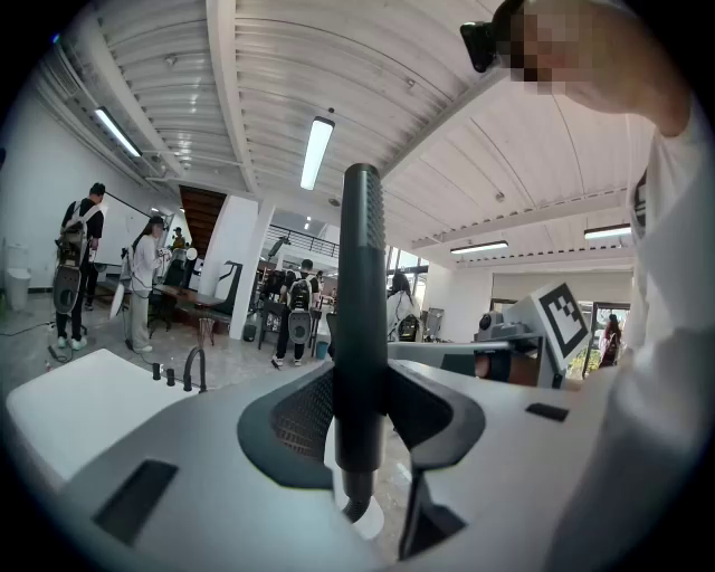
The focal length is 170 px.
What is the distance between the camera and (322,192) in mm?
2752

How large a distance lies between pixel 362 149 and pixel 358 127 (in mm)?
293

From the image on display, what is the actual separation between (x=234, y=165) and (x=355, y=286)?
11.484 feet

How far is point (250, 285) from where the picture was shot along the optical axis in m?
2.762

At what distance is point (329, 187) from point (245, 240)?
2.302 m

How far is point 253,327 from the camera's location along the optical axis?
9.143 feet

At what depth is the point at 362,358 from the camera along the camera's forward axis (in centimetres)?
7.9

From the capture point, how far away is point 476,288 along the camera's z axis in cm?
416.4

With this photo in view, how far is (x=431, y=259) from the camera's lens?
14.327 feet

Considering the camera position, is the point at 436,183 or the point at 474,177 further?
the point at 436,183

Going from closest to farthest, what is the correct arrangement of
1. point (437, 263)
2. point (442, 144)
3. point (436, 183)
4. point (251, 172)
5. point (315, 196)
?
point (442, 144), point (436, 183), point (251, 172), point (315, 196), point (437, 263)

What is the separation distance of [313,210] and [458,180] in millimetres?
2602

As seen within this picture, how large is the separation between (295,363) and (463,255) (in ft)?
15.238

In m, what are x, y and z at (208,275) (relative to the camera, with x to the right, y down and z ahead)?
(-2.887, -0.129, 2.665)

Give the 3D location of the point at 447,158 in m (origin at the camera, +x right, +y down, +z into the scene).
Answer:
(0.982, -1.348, 1.461)

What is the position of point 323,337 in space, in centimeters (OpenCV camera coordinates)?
(-63.2, 105.8, 306.8)

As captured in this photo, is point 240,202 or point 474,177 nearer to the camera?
point 474,177

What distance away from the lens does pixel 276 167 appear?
2.182 meters

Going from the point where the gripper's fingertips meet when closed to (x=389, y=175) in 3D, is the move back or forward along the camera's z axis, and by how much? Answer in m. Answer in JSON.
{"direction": "forward", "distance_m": 1.643}

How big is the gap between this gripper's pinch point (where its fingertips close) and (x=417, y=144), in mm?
1826

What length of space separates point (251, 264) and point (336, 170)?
213.1cm

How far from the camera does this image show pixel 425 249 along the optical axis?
4.200 meters

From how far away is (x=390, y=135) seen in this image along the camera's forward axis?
1.380m

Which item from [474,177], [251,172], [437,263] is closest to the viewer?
[474,177]

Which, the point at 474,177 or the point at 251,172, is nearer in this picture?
the point at 474,177

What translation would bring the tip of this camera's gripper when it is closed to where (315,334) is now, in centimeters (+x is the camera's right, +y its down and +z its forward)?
(-73.8, 87.9, 276.0)

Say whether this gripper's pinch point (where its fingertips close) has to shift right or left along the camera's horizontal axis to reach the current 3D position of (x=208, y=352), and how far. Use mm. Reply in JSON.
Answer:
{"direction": "left", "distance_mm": 2073}
